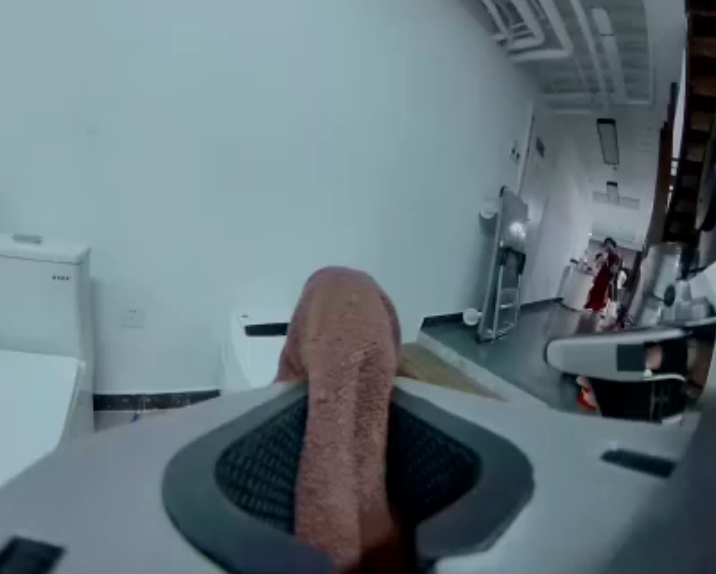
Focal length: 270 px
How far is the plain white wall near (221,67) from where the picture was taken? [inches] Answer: 26.1
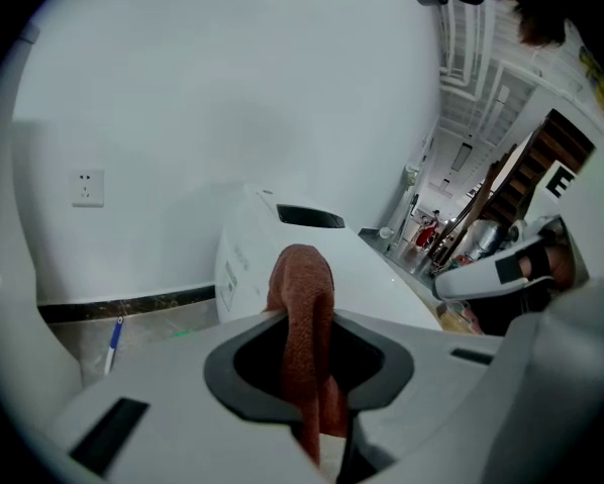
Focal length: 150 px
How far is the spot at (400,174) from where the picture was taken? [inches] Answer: 55.7
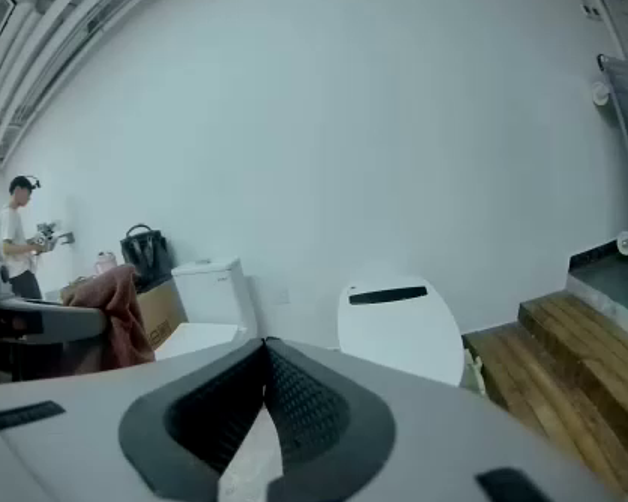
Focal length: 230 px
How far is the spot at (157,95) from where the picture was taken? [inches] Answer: 36.2
